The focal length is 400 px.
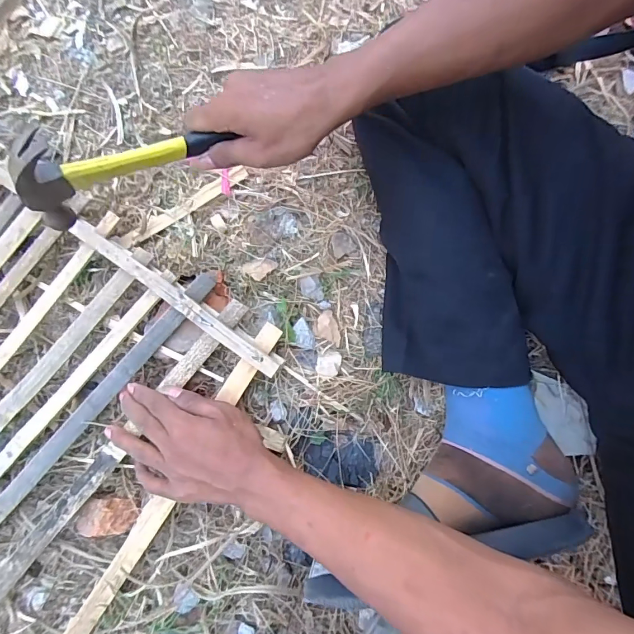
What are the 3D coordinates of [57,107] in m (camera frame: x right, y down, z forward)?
(-0.327, -0.264, 0.503)

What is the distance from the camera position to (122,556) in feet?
1.23

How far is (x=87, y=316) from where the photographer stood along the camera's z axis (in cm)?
41.6

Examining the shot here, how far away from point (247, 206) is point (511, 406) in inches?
13.77

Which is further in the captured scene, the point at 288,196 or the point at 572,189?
the point at 288,196

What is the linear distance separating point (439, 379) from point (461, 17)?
28.6 centimetres

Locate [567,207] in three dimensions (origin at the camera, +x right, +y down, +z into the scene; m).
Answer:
(0.213, -0.093, 0.340)

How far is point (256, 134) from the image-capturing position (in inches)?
12.15

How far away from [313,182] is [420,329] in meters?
0.21

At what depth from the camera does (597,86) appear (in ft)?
1.64

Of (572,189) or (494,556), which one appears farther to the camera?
(572,189)

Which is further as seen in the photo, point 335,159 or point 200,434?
point 335,159

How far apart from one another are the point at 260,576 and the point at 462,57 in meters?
0.48

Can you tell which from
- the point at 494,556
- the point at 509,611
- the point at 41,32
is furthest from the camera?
the point at 41,32

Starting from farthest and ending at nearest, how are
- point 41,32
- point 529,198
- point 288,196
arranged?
point 41,32 > point 288,196 > point 529,198

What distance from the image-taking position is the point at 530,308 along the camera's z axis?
0.38 m

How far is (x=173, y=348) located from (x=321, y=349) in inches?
6.12

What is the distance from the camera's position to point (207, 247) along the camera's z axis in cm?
45.1

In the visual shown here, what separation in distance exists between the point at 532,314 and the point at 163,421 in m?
0.36

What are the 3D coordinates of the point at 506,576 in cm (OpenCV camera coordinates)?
(11.2, 15.4, 23.7)

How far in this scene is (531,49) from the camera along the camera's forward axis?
0.899ft

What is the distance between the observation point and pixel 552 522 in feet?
1.14

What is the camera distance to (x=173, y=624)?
0.37m
